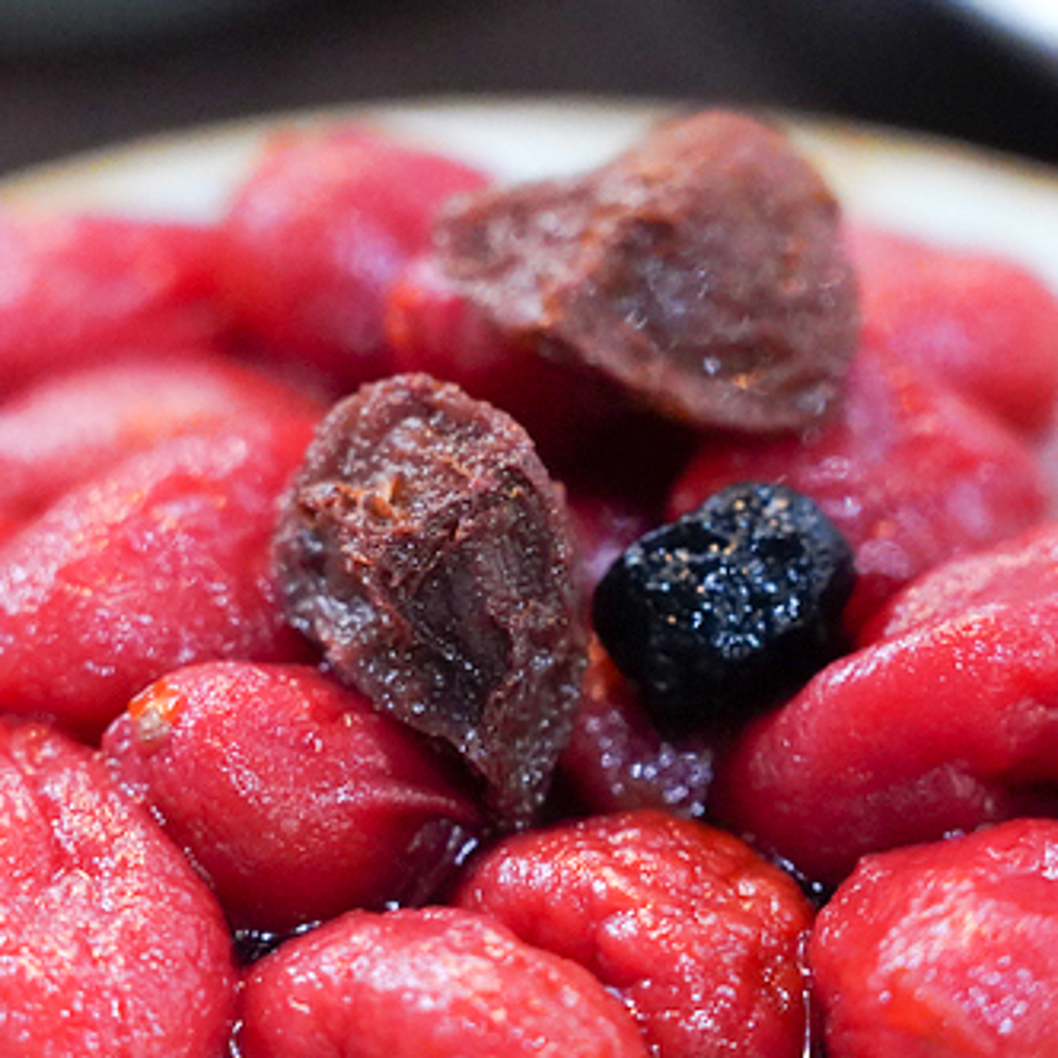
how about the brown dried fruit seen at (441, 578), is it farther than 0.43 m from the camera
no
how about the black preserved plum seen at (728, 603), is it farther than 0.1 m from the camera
yes
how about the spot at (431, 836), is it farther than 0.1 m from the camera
yes
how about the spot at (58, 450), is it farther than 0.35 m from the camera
no
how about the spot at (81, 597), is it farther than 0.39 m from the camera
no
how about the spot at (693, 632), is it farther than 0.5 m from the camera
no
